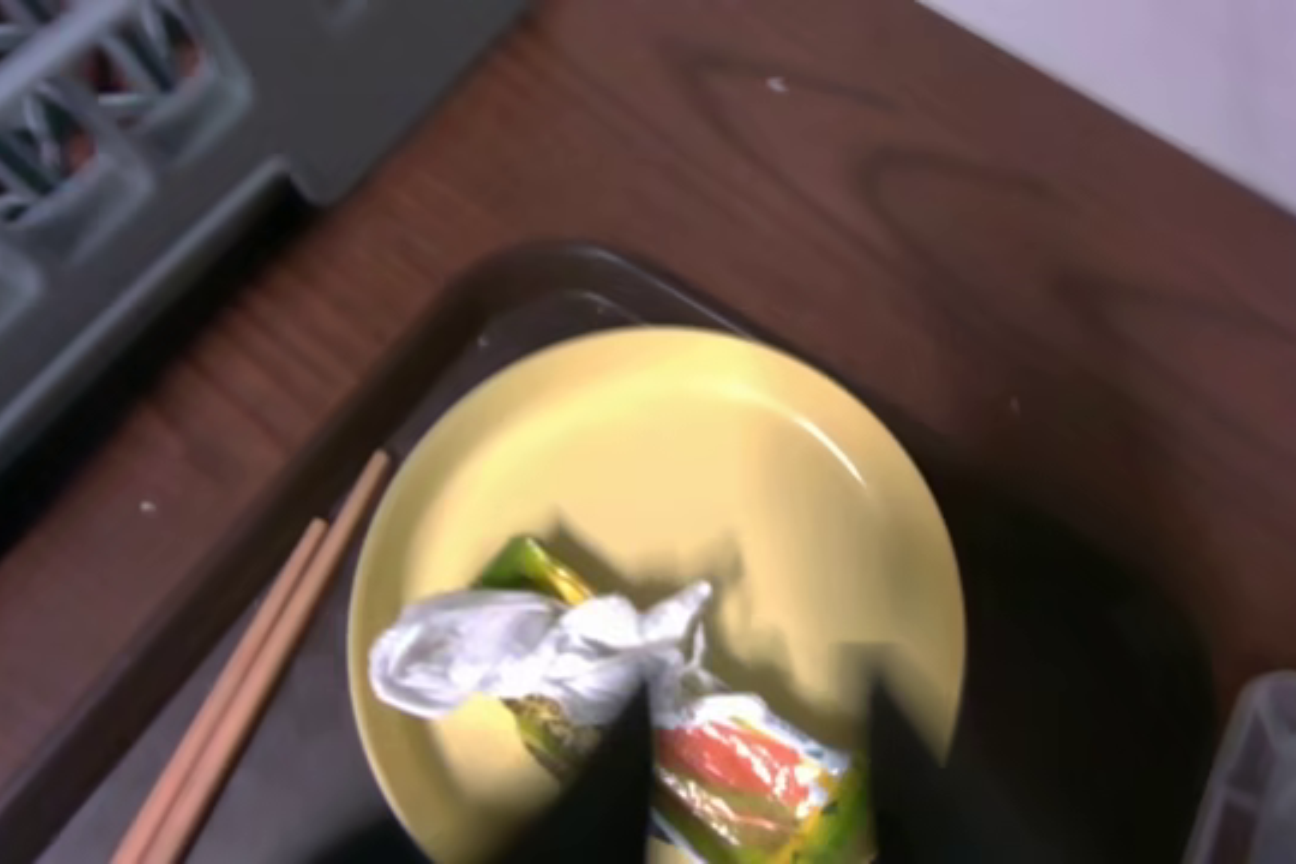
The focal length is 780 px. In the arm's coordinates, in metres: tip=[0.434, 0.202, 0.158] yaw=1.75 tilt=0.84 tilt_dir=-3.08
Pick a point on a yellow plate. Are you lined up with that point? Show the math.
Yellow plate: at (663, 447)
Spot straight below the gripper: (681, 738)
Error right in the picture ≈ -0.009 m
Error up in the picture ≈ 0.095 m
Picture right, in the arm's axes = (cos(yaw), sin(yaw)) = (cos(1.75), sin(1.75)) = (-0.178, 0.984)
Picture up, in the arm's axes = (-sin(yaw), cos(yaw)) = (-0.984, -0.178)
Move = error right × picture right + error up × picture up = -0.009 × (-0.178, 0.984) + 0.095 × (-0.984, -0.178) = (-0.092, -0.026) m
New position = tip + move = (0.434, 0.202) + (-0.092, -0.026) = (0.342, 0.176) m
Distance to move = √((-0.092)² + (-0.026)²) = 0.096 m
Lined up (within 0.02 m)? 0.096 ≥ 0.02, so no
